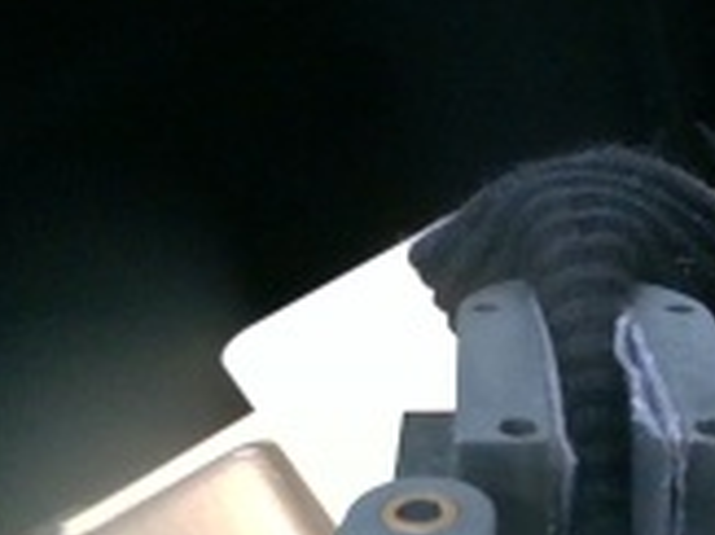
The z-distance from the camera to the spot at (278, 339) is 0.62 metres.
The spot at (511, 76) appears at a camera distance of 1.59 metres.
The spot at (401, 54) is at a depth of 1.51 metres.
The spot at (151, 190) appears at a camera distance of 1.42 metres.
